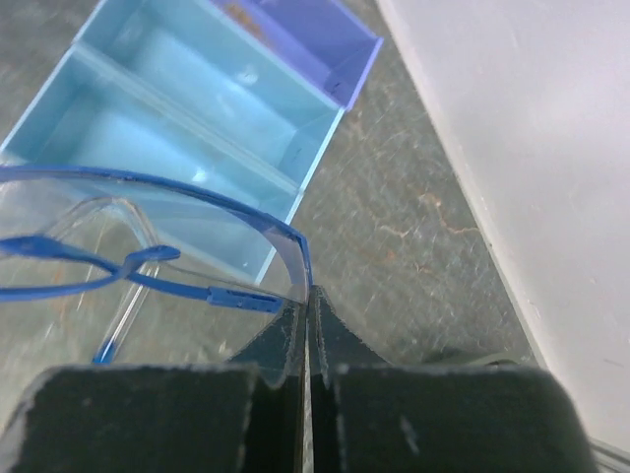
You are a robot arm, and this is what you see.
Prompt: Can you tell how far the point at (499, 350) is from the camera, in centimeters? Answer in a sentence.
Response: The distance between the lens and the point at (499, 350) is 51.0 cm.

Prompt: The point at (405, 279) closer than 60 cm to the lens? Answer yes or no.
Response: Yes.

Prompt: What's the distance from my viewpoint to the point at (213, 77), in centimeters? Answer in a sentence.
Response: The camera sees the point at (213, 77) at a depth of 32.3 cm.

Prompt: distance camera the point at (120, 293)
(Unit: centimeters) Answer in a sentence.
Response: The range from the camera to the point at (120, 293) is 29.5 cm.

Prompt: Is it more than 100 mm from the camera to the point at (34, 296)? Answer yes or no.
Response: Yes.

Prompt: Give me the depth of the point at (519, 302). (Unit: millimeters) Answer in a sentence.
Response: The distance between the lens and the point at (519, 302) is 530 mm.

